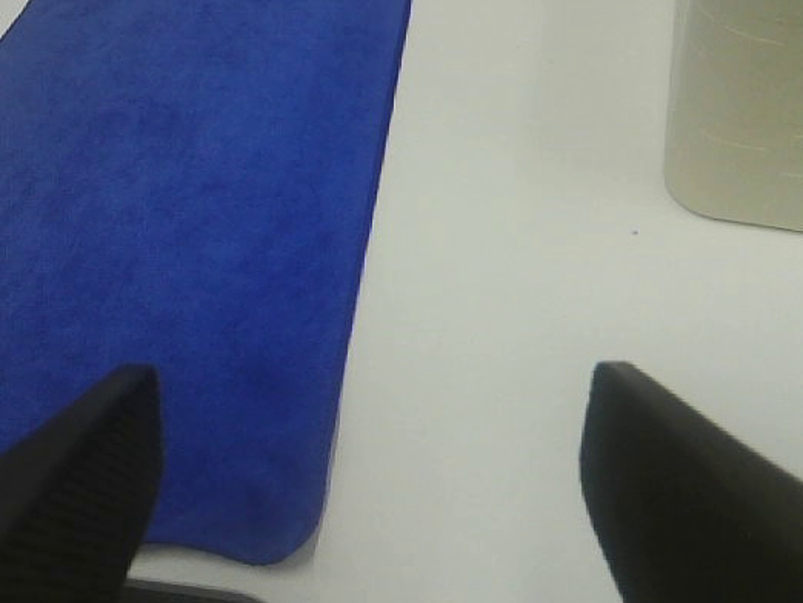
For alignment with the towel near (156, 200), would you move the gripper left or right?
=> left
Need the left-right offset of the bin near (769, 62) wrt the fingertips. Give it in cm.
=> right 19.1cm
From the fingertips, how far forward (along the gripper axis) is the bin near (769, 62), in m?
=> 0.257m
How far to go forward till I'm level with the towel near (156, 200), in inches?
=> 14.8in
